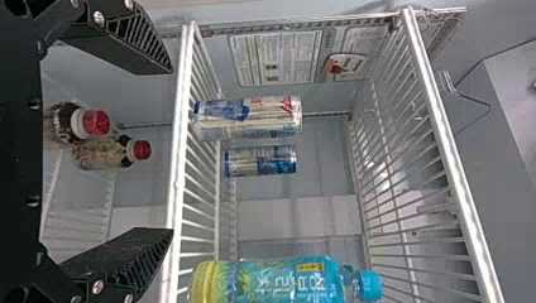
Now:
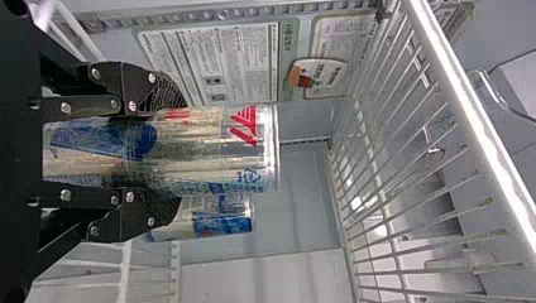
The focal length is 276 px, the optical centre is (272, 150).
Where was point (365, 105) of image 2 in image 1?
[379, 87]
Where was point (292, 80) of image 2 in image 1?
[327, 68]
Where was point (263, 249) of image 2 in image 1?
[296, 193]
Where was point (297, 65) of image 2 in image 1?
[332, 58]
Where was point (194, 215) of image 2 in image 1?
[257, 159]
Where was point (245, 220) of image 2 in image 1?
[292, 164]
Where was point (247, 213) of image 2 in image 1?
[293, 160]
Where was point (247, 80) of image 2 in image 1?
[294, 67]
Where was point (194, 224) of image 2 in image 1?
[257, 165]
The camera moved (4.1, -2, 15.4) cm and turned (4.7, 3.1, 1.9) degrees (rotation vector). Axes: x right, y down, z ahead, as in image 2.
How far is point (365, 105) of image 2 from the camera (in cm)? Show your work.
Match in image 1: (379, 87)
Lens distortion: small
Corrected for the turn = (379, 87) rotated by (-4.7, -3.1, -1.9) degrees = (359, 108)
Parallax in x = 359 - 365 = -6 px, too small to triangulate
Depth by eye ≈ 32.7 cm
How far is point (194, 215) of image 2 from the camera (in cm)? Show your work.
Match in image 1: (257, 159)
Lens distortion: small
Corrected for the turn = (257, 159) rotated by (-4.7, -3.1, -1.9) degrees = (243, 183)
Parallax in x = 243 - 194 = 49 px
Pixels from centre = 243 - 272 = -29 px
Depth = (focal length × move right - pixels from centre × move ahead) / parallax = (276 × 4.1 - (-29) × 15.4) / 49 = (1131.6 - (-446.6)) / 49 = 1578.2 / 49 = 32.2 cm
